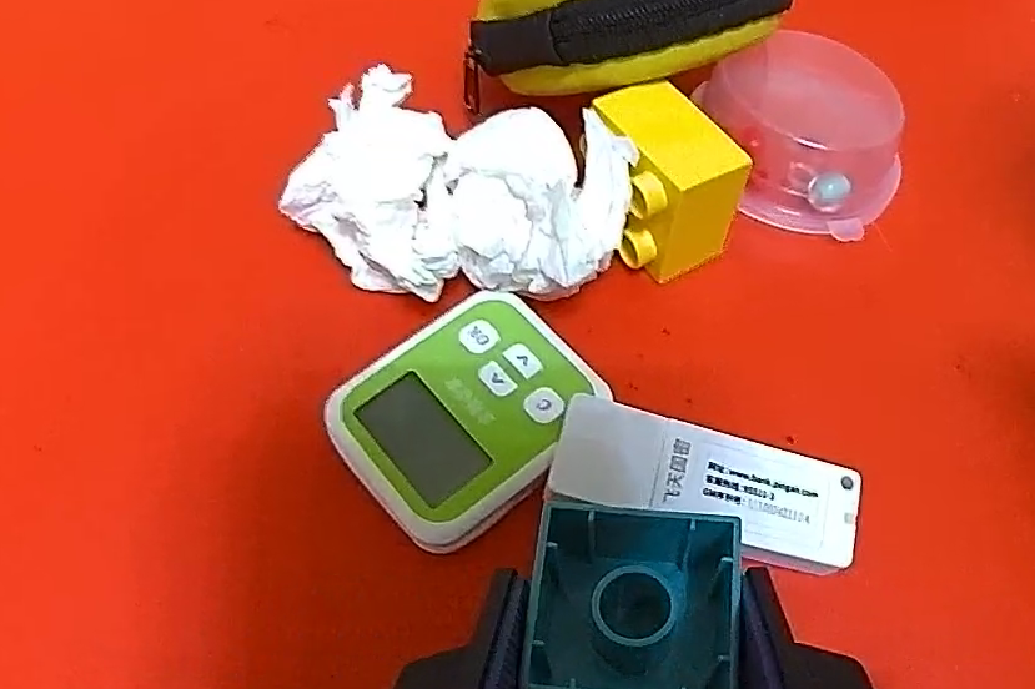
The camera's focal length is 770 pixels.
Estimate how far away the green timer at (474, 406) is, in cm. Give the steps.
True span ≈ 4.8 cm
Edges: (372, 493), (557, 336)
Span in pixels = √((557 − 372)² + (493 − 336)²) = 243 px
Distance = focal length × true span / span in pixels = 770 × 4.8 / 243 = 15.2 cm
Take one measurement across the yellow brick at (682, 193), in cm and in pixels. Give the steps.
True span ≈ 4.2 cm
Edges: (657, 81), (699, 265)
Span in pixels = √((699 − 657)² + (265 − 81)²) = 189 px
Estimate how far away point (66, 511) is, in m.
0.128
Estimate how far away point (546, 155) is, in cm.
14.2
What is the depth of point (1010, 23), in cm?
25.9
